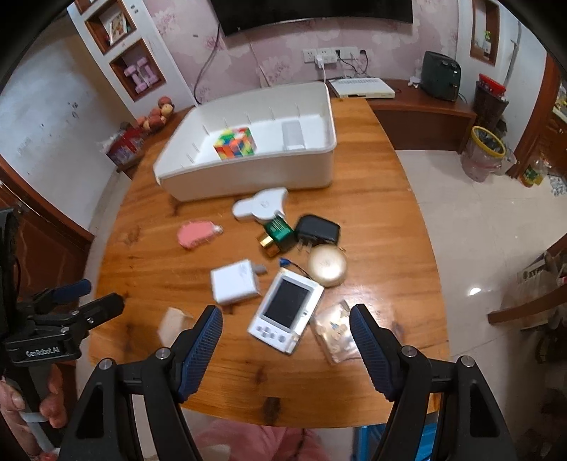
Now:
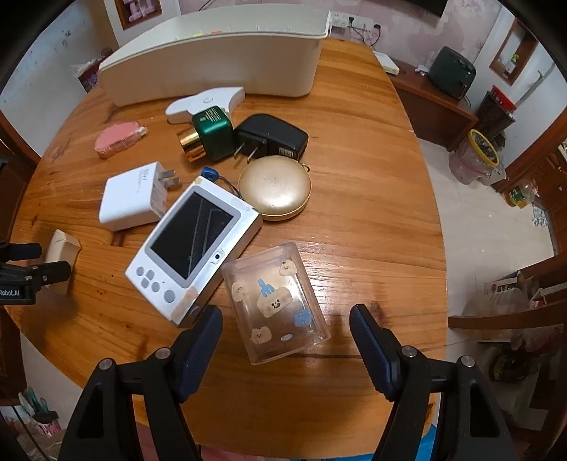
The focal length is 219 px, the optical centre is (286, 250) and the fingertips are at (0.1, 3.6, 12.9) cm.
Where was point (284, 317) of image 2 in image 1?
[345, 338]
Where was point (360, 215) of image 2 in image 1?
[380, 271]
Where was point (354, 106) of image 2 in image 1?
[366, 182]
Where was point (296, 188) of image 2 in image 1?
[340, 266]
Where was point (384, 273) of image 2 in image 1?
[400, 303]
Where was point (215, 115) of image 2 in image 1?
[280, 225]
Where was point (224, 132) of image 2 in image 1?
[289, 236]
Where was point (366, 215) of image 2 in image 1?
[384, 269]
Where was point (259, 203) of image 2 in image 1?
[321, 279]
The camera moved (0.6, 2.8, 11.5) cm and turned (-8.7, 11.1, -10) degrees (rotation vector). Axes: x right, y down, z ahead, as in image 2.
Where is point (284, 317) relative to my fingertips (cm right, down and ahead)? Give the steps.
Same point in image 1: (345, 338)
Lens distortion: too large to triangulate
Estimated depth ≈ 11.0 cm
Right of the camera = (x − centre x) × depth ÷ focal length = (284 − 286) × 11.0 ÷ 219 = -0.1 cm
Down from the camera = (y − centre y) × depth ÷ focal length = (317 − 250) × 11.0 ÷ 219 = 3.4 cm
From the fingertips = (right, down, depth) − fingertips = (-0.1, 3.4, 11.0) − (0.1, 3.6, 12.9) = (-0.2, -0.2, -1.9) cm
Would closing now pinch that exact spot? yes
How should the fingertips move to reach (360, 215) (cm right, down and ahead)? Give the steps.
Same point in image 1: (380, 271)
Lens distortion: too large to triangulate
Estimated depth ≈ 16.1 cm
Right of the camera ≈ 5.7 cm
Down from the camera ≈ -2.7 cm
From the fingertips = (right, down, depth) − fingertips = (5.7, -2.7, 16.1) − (0.1, 3.6, 12.9) = (5.6, -6.3, 3.2) cm
Would closing now pinch that exact spot? no
